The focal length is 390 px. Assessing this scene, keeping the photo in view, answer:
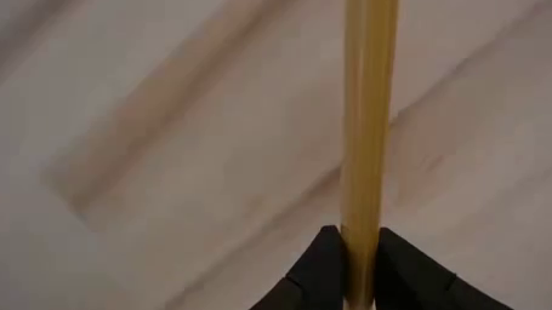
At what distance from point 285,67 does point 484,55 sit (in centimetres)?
9.8

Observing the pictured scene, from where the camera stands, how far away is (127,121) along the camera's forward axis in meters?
0.207

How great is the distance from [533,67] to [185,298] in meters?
0.218

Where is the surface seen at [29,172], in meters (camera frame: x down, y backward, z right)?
(0.010, -0.215, -0.125)

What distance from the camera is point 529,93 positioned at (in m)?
0.186

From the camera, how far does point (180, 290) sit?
0.216 m

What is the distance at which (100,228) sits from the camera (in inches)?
8.49

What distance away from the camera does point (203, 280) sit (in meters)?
0.214

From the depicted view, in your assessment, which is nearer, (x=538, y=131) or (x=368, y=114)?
(x=368, y=114)

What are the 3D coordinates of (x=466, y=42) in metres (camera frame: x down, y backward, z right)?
(-0.055, -0.186, 0.093)

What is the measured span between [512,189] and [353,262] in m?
0.148

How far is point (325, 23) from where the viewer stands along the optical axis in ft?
0.629

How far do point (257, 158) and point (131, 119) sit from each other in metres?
0.065

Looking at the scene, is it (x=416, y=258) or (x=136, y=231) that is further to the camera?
(x=136, y=231)

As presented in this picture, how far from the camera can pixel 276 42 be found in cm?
19.5

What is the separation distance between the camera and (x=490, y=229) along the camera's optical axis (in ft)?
0.641

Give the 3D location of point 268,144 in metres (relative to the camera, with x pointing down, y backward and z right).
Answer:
(-0.005, -0.201, -0.003)

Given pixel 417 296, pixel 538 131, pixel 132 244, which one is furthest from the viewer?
pixel 132 244

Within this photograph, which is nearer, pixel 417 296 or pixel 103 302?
pixel 417 296

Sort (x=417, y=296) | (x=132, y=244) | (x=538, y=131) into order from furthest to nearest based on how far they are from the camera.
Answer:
(x=132, y=244) → (x=538, y=131) → (x=417, y=296)

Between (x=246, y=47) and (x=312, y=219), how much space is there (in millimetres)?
92

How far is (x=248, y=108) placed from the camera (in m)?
0.200

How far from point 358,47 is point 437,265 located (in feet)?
0.153
